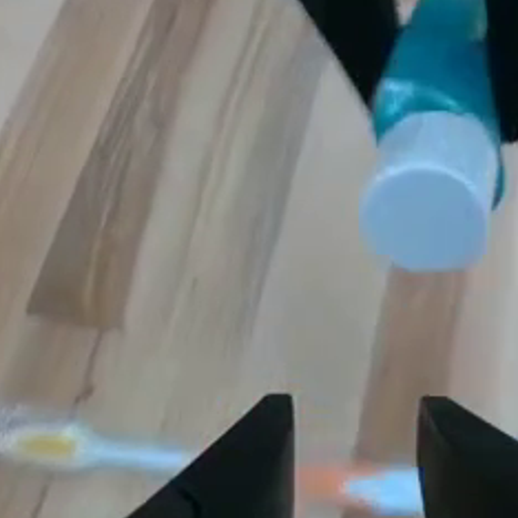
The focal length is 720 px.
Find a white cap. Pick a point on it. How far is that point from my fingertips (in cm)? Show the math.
Where the fingertips would meet: at (359, 424), depth ≈ 10.9 cm
White cap: at (428, 200), depth ≈ 12.4 cm
Ahead = object depth - fingertip depth = 12.4 - 10.9 = 1.5 cm
Right of the fingertips ≈ 1.3 cm
Down from the fingertips ≈ -3.6 cm
Distance = √(ahead² + right² + down²) = √(1.5² + 1.3² + (-3.6)²) = 4.1 cm
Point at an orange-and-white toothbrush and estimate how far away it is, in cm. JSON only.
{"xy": [49, 441], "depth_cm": 24.8}
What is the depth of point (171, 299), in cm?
26.8
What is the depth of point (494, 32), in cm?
14.1
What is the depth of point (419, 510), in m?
0.22
